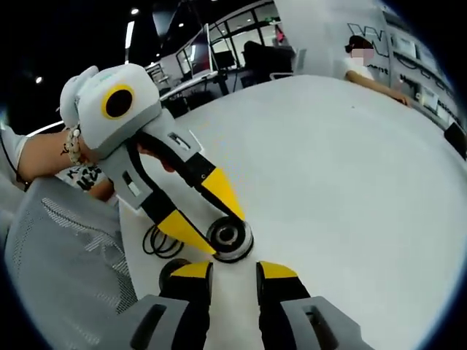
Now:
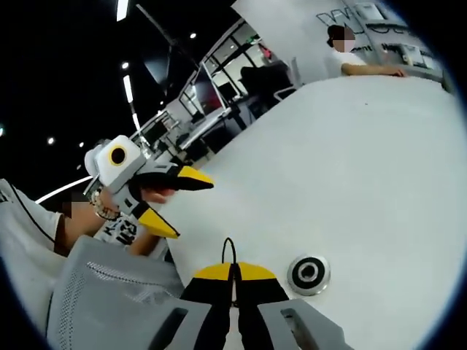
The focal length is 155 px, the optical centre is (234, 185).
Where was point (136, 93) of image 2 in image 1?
[133, 40]
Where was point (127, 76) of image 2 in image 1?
[132, 22]
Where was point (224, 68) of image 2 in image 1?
[232, 37]
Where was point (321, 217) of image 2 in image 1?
[262, 188]
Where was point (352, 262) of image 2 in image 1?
[281, 242]
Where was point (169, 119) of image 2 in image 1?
[160, 73]
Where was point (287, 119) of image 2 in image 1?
[269, 96]
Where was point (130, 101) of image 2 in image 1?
[126, 47]
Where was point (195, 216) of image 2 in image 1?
[149, 164]
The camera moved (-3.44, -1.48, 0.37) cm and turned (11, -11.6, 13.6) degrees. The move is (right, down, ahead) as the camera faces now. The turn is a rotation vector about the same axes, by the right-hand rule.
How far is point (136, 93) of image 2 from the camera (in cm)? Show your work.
Same point in image 1: (133, 40)
Lens distortion: too large to triangulate
Depth ≈ 264.1 cm
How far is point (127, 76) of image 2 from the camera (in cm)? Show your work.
Same point in image 1: (132, 22)
Lens distortion: too large to triangulate
Depth ≈ 187.6 cm
